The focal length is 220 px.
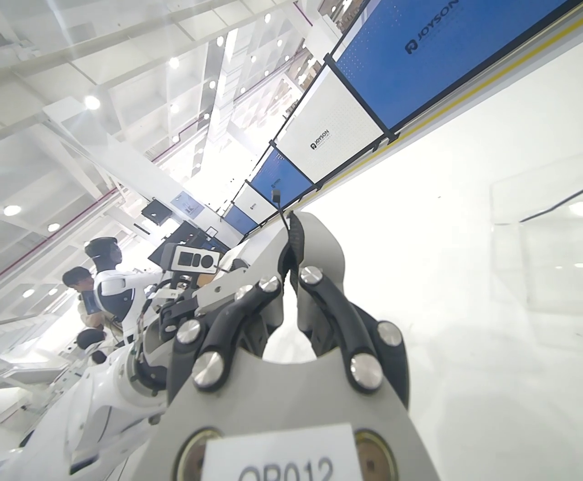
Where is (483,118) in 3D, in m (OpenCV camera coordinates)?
(0.281, -0.165, 0.307)

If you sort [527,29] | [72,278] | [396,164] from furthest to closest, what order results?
[72,278] → [527,29] → [396,164]

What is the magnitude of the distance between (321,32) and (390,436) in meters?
7.294

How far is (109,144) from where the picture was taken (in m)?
3.661

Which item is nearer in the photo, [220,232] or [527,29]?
[527,29]

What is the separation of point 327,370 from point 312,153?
2.892 meters

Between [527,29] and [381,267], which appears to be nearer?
[381,267]

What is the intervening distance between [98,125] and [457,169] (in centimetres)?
530.3

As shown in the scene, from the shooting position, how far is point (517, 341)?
0.132m

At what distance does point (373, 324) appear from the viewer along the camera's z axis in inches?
2.99

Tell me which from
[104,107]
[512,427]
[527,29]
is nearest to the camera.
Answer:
[512,427]

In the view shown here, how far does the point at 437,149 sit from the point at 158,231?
5.050m

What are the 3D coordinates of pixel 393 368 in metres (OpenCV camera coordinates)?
(0.030, 0.043, 0.063)

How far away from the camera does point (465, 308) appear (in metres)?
0.168

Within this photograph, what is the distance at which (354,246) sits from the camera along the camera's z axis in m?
0.353

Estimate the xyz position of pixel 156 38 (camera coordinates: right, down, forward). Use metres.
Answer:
(-2.679, -3.695, 3.907)

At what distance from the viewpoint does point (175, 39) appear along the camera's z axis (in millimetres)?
4058

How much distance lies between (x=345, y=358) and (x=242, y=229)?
199.57 inches

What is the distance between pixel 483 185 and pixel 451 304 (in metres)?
0.151

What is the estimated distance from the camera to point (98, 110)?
12.399 feet

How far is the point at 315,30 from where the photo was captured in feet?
17.344

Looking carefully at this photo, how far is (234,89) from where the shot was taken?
5.669m

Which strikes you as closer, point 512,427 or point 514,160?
point 512,427
